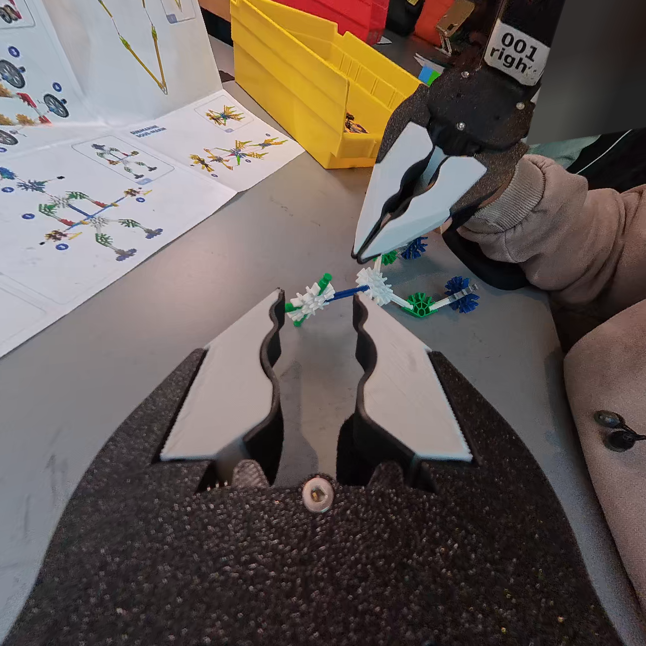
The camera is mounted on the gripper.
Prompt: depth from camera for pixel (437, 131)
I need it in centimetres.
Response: 19.1

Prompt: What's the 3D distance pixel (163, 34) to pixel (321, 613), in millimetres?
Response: 480

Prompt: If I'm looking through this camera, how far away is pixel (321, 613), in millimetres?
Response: 39

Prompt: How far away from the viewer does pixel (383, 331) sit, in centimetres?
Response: 10.4

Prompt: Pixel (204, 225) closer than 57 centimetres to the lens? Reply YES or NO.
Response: YES

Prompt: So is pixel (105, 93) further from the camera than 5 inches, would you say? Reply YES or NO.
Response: YES

